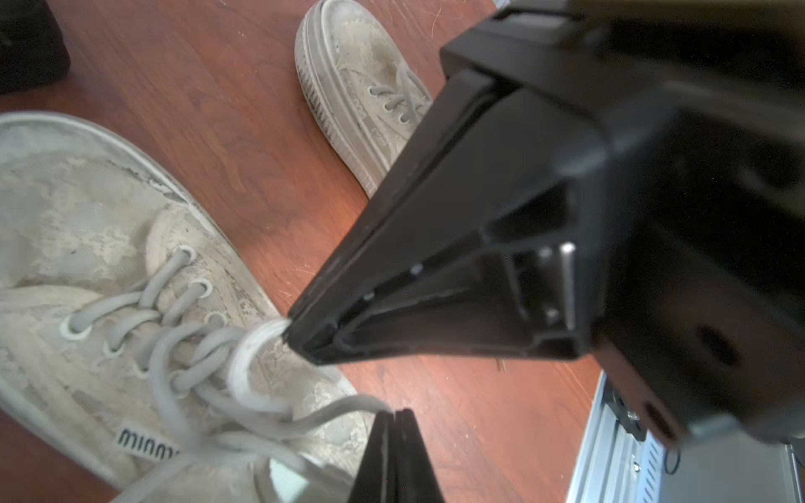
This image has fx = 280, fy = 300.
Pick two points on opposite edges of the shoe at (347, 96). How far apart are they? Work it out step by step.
Real size ≈ 9.3 cm
Opposite edges: (315, 119), (403, 57)
Size in pixels = √((403 − 315)² + (119 − 57)²) = 108 px
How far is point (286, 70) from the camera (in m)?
0.239
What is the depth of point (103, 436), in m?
0.098
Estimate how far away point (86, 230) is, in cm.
11.4
